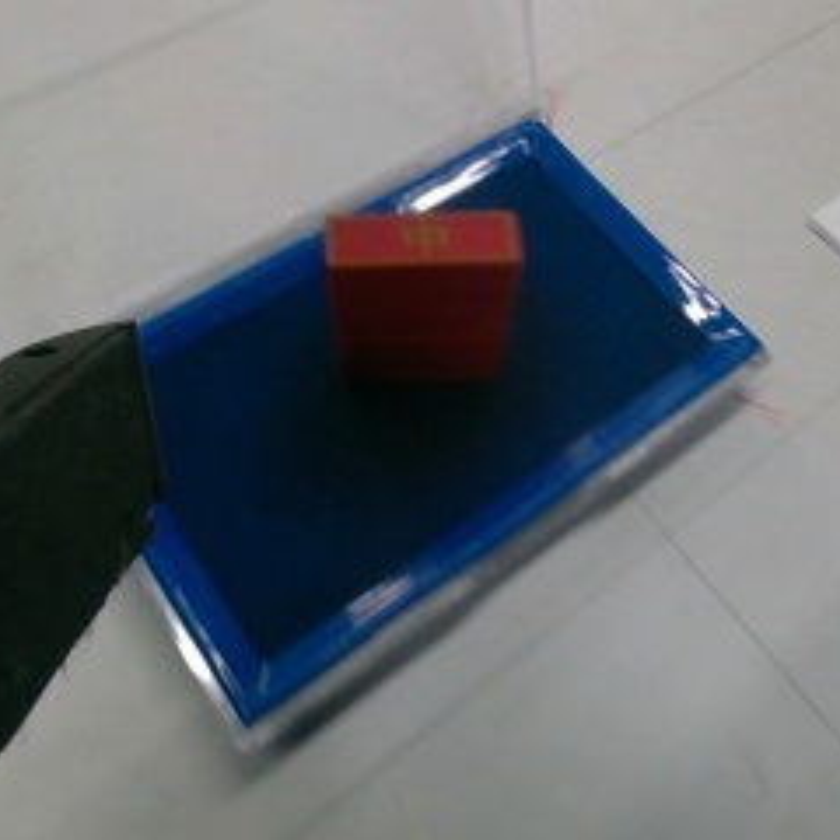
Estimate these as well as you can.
**In the image, should the red block seen at 425,271 move up or down to reach the blue tray seen at 351,491?
(a) down
(b) up**
a

**Fingers open to 2 inches. Is the red block seen at 425,271 too wide for them?
(a) Yes
(b) No**
b

